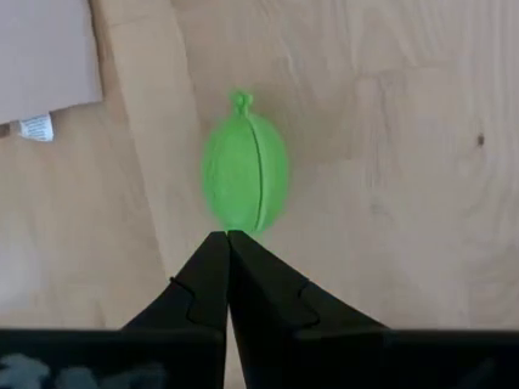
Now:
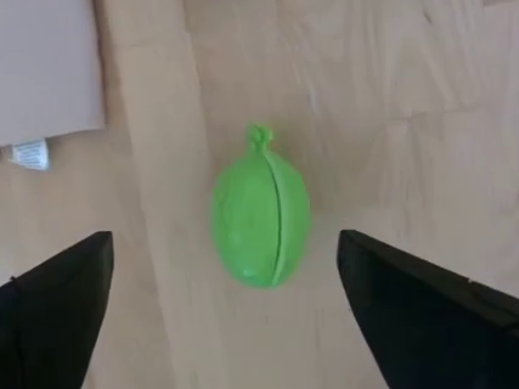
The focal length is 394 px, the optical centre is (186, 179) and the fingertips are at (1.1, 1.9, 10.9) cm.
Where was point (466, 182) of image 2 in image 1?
[428, 133]
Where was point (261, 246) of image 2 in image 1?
[245, 197]
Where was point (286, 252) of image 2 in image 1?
[268, 201]
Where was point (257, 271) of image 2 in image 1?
[243, 219]
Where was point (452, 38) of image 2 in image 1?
[413, 0]
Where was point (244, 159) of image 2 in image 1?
[229, 122]
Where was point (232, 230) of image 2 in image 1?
[219, 185]
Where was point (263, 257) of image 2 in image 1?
[247, 206]
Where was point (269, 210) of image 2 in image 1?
[251, 165]
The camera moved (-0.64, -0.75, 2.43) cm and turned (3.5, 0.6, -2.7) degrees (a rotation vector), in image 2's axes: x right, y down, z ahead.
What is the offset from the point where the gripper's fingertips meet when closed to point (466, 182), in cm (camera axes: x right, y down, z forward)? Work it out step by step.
In image 1: (428, 133)
Lens distortion: small
Without the rotation = (428, 133) rotated by (-3.5, -0.6, 2.7) degrees = (423, 169)
Shift in x = 423 - 466 = -43 px
Pixels from centre = 423 - 186 = 237 px
Depth = (focal length * move right - pixels from centre * move ahead) / shift = (394 * (-0.64) - 237 * 2.43) / (-43) = (-252.16 - 575.91) / (-43) = -828.07 / (-43) = 19.3 cm
Right of the camera: about 13.9 cm
Down from the camera: about 0.2 cm
From the fingertips = (right, down, depth) - fingertips = (13.9, 0.2, 19.3) - (1.1, 1.9, 10.9) = (12.8, -1.7, 8.4) cm
Between the fingers? no
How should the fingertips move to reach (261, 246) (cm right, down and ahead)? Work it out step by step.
In image 1: (245, 197)
Lens distortion: small
Without the rotation = (245, 197) rotated by (-3.5, -0.6, 2.7) degrees = (240, 224)
Shift in y = 224 - 246 = -22 px
Pixels from centre = 224 - 179 = 45 px
Depth = (focal length * move down - pixels from centre * move ahead) / shift = (394 * (-0.75) - 45 * 2.43) / (-22) = (-295.5 - 109.35) / (-22) = -404.85 / (-22) = 18.4 cm
Right of the camera = (x - centre x) * depth / focal length = (261 - 186) * 18.4 / 394 = 3.5 cm
Down from the camera = (y - centre y) * depth / focal length = (246 - 179) * 18.4 / 394 = 3.1 cm
From the fingertips = (right, down, depth) - fingertips = (3.5, 3.1, 18.4) - (1.1, 1.9, 10.9) = (2.4, 1.2, 7.5) cm
Between the fingers? no
